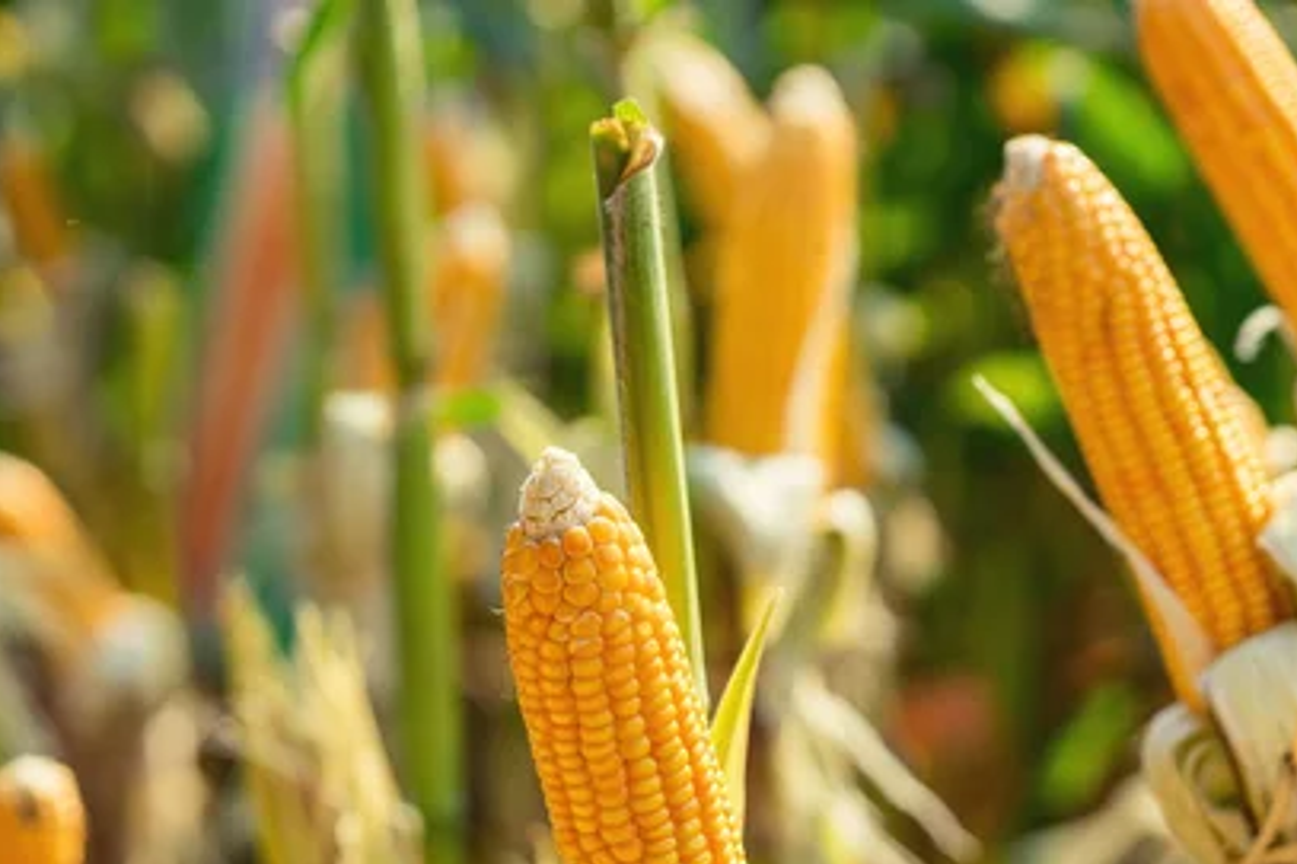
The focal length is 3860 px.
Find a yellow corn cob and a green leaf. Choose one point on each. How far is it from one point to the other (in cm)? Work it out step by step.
Yellow corn cob: at (1139, 393), depth ≈ 117.6 cm
Green leaf: at (740, 709), depth ≈ 110.2 cm
Difference in the image plane ≈ 15.5 cm
Depth difference = 117.6 − 110.2 = 7.4 cm
Distance = √(difference in the image plane² + depth difference²) = √(15.5² + 7.4²) = 17.2 cm
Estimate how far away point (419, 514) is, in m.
1.527
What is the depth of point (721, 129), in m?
1.839
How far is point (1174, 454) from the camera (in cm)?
118.9
